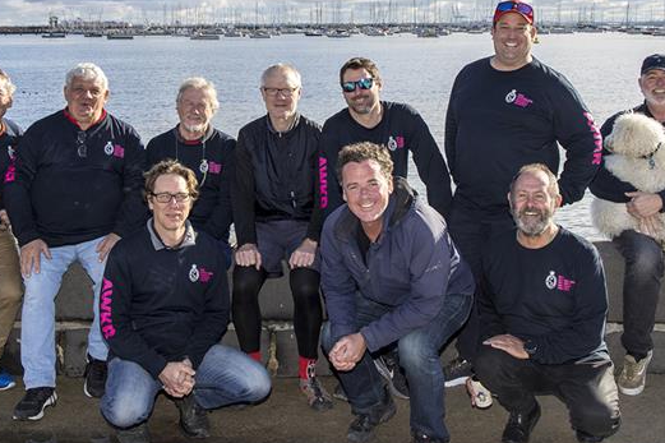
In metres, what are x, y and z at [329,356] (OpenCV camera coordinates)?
(-0.02, 0.74, 4.93)

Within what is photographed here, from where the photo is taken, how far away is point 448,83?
166 ft

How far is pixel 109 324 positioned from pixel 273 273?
4.22 ft

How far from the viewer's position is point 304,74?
200ft

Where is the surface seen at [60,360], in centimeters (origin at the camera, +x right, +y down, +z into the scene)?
(-188, 96, 608)

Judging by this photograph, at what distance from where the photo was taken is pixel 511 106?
5641mm

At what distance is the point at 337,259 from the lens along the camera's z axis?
5.06 meters

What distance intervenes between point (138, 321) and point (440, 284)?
69.3 inches

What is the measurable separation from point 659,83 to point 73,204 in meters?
3.96

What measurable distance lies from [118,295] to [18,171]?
1360mm

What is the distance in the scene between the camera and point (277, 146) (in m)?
5.90

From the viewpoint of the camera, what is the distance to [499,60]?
5.74 metres

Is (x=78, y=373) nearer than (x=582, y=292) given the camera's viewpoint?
No

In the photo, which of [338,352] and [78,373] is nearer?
[338,352]

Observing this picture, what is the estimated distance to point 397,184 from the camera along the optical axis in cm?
496

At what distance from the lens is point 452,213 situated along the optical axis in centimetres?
589

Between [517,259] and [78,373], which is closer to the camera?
[517,259]

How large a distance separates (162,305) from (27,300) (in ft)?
3.58

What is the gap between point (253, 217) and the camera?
19.5 feet

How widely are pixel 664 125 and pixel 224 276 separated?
317 cm

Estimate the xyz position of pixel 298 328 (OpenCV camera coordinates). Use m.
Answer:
(-0.22, 0.67, 5.62)
